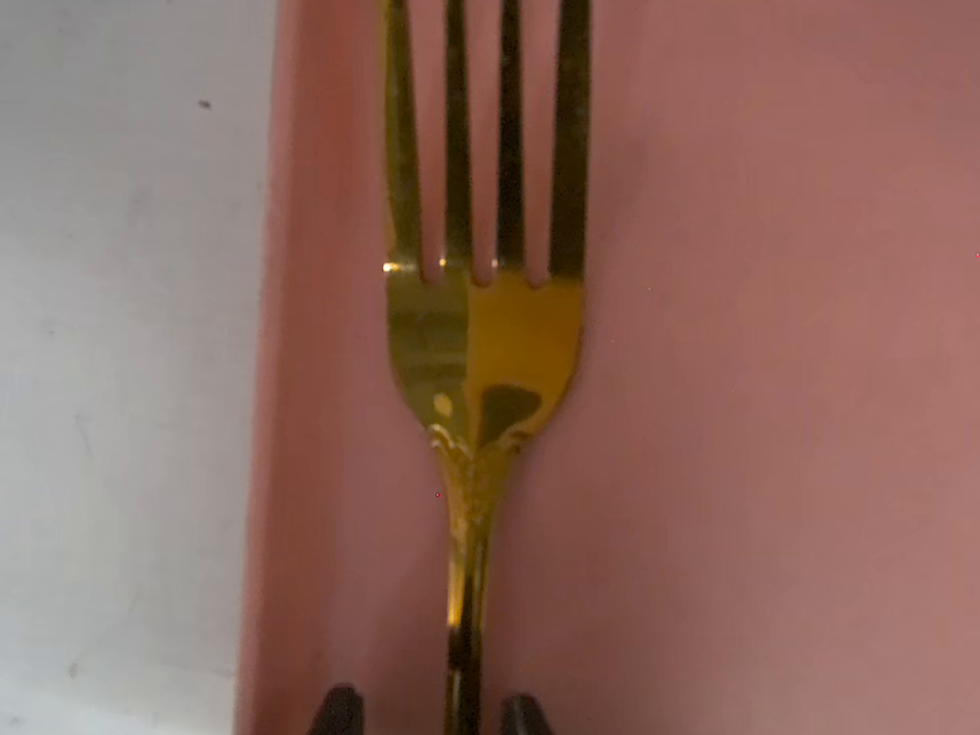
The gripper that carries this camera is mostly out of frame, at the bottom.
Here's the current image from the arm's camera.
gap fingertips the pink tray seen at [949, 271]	3.4 inches
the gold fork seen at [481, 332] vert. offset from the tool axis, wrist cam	up: 1.9 inches
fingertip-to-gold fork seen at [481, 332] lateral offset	right: 0.2 inches
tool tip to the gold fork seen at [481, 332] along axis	0.7 inches
